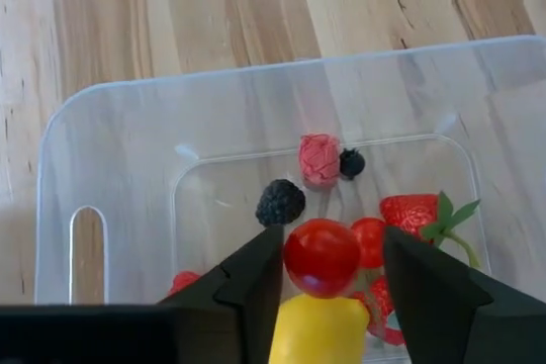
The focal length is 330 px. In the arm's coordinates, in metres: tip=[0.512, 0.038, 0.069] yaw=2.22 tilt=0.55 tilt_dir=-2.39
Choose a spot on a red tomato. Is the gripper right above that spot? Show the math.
Red tomato: pixel (322, 252)
Spot straight below the gripper: (340, 242)
Offset right in the picture ≈ -0.006 m
Offset up in the picture ≈ -0.003 m
Picture right, in the arm's axes = (cos(yaw), sin(yaw)) = (cos(2.22), sin(2.22)) = (-0.605, 0.797)
Picture up, in the arm's axes = (-sin(yaw), cos(yaw)) = (-0.797, -0.605)
Move = offset right * picture right + offset up * picture up = -0.006 * (-0.605, 0.797) + (-0.003) * (-0.797, -0.605) = (0.006, -0.003) m
Goal = tip + move = (0.512, 0.038) + (0.006, -0.003) = (0.518, 0.035) m
Length of the move = sqrt(0.006^2 + (-0.003)^2) = 0.007 m
Lined up (within 0.02 m)? 0.007 < 0.02, so yes
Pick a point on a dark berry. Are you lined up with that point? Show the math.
Dark berry: pixel (281, 203)
Spot straight below the gripper: (340, 242)
Offset right in the picture ≈ -0.027 m
Offset up in the picture ≈ 0.021 m
Picture right, in the arm's axes = (cos(yaw), sin(yaw)) = (cos(2.22), sin(2.22)) = (-0.605, 0.797)
Picture up, in the arm's axes = (-sin(yaw), cos(yaw)) = (-0.797, -0.605)
Move = offset right * picture right + offset up * picture up = -0.027 * (-0.605, 0.797) + 0.021 * (-0.797, -0.605) = (0.000, -0.034) m
Goal = tip + move = (0.512, 0.038) + (0.000, -0.034) = (0.512, 0.004) m
Length of the move = sqrt(0.000^2 + (-0.034)^2) = 0.034 m
Lined up (within 0.02 m)? 0.034 >= 0.02, so no
